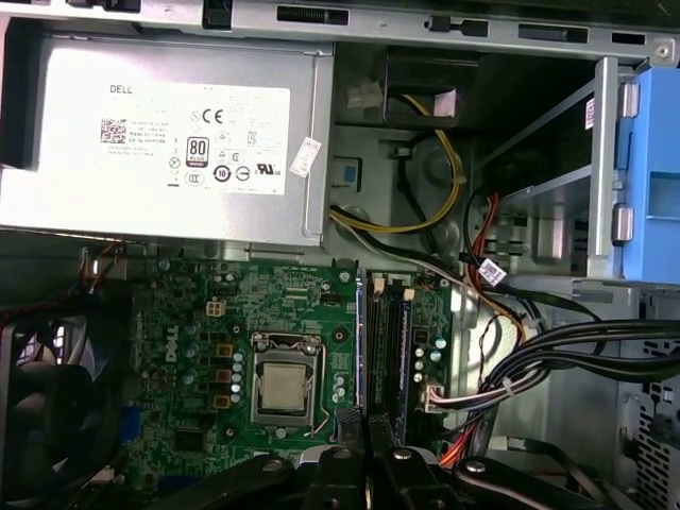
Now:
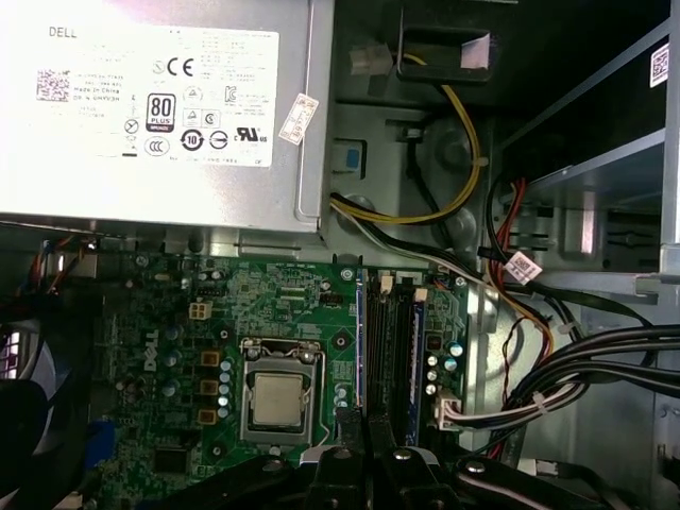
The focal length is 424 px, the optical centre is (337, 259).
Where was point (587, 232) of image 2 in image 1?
[557, 239]
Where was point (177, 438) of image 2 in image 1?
[195, 420]
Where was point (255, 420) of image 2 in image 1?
[264, 404]
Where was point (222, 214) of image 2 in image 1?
[245, 231]
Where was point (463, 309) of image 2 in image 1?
[447, 307]
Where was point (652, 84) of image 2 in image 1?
[587, 127]
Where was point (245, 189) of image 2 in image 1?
[264, 212]
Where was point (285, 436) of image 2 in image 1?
[290, 419]
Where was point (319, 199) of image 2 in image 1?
[321, 220]
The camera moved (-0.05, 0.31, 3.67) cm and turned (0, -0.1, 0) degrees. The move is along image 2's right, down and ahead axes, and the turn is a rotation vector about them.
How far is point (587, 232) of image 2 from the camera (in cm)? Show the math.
Match in image 1: (557, 239)
Lens distortion: small
Without the rotation = (557, 239) rotated by (0, 0.1, 0) degrees = (558, 239)
Parallax in x = 558 - 587 = -29 px
Pixels from centre = 558 - 337 = 221 px
Depth = (focal length * move right - pixels from centre * move ahead) / parallax = (424 * (-0.05) - 221 * 3.67) / (-29) = (-21.2 - 811.07) / (-29) = -832.27 / (-29) = 28.7 cm
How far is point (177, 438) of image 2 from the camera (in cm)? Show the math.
Match in image 1: (195, 420)
Lens distortion: small
Without the rotation = (195, 420) rotated by (0, 0.1, 0) degrees = (196, 420)
Parallax in x = 196 - 177 = 19 px
Pixels from centre = 196 - 337 = -141 px
Depth = (focal length * move right - pixels from centre * move ahead) / parallax = (424 * (-0.05) - (-141) * 3.67) / 19 = (-21.2 - (-517.47)) / 19 = 496.27 / 19 = 26.1 cm
